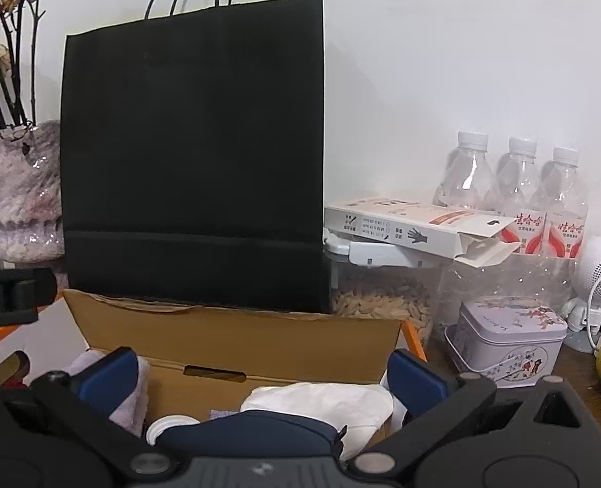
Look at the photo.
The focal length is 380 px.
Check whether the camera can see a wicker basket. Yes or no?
no
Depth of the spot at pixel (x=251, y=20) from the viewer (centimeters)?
Relative to the camera, the spot at pixel (x=251, y=20) sits at a depth of 26.5 cm.
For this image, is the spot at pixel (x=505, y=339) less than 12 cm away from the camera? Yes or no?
no
